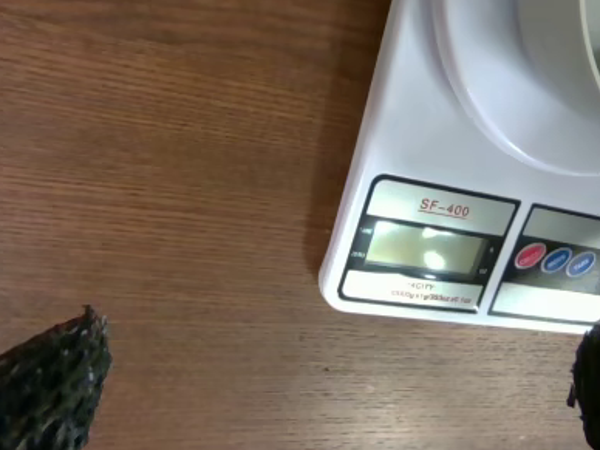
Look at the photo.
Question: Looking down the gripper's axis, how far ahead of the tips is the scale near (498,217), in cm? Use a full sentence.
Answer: The scale near (498,217) lies ahead of the gripper tips, along the gripper axis, by 11.2 centimeters.

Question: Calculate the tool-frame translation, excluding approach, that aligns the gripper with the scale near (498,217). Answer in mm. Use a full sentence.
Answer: To center the scale near (498,217) on the tool axis, the gripper moves 63 millimeters right and 38 millimeters down.

